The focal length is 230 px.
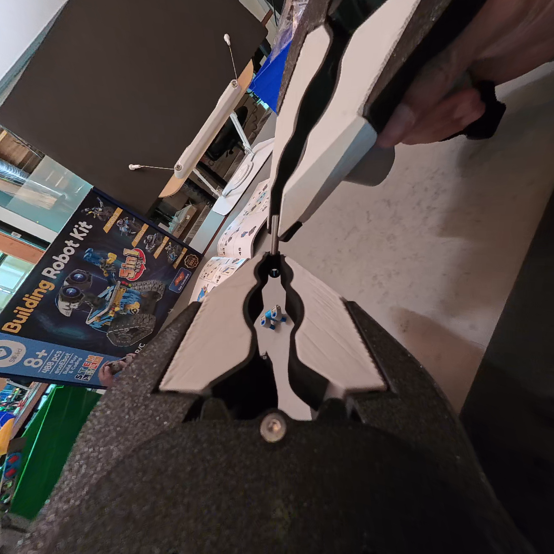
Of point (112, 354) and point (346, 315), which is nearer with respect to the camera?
point (346, 315)

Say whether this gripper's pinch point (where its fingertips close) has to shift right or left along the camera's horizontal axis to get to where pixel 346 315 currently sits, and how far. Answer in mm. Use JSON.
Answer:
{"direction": "right", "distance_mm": 26}

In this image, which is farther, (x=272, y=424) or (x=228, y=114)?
(x=228, y=114)

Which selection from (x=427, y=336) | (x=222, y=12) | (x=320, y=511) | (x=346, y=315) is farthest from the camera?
(x=222, y=12)

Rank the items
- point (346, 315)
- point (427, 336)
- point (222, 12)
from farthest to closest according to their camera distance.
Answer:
point (222, 12) > point (427, 336) > point (346, 315)

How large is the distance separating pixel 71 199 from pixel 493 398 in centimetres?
441.3

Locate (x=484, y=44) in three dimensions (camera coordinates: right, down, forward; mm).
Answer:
(91, -102, 102)

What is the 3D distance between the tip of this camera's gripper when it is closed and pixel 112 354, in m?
0.462

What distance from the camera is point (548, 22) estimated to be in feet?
0.354

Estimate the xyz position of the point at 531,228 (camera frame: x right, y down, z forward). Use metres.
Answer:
(0.145, -0.028, 0.132)

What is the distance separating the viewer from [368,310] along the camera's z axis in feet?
0.585

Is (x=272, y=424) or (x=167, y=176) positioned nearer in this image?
(x=272, y=424)

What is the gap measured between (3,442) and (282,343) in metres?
0.219

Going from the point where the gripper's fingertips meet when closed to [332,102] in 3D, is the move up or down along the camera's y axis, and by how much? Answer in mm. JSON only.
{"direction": "up", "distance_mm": 61}

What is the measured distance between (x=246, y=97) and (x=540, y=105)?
13.363ft

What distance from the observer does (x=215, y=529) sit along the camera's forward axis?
0.038 m

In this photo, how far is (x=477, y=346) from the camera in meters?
0.124

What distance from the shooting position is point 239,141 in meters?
2.562

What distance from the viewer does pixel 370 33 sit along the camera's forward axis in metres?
0.091

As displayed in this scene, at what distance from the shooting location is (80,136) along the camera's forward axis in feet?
1.403

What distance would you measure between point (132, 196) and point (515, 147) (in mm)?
539

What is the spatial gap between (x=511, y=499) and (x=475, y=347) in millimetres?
63

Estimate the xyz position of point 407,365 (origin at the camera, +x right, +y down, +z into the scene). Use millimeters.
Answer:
(39, 26, 70)

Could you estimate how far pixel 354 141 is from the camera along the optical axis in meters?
0.096

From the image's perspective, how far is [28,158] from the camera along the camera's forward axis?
3.257 metres

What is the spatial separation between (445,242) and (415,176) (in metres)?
0.082

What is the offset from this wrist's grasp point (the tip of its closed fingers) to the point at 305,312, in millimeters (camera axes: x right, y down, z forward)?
(11, 28, -63)
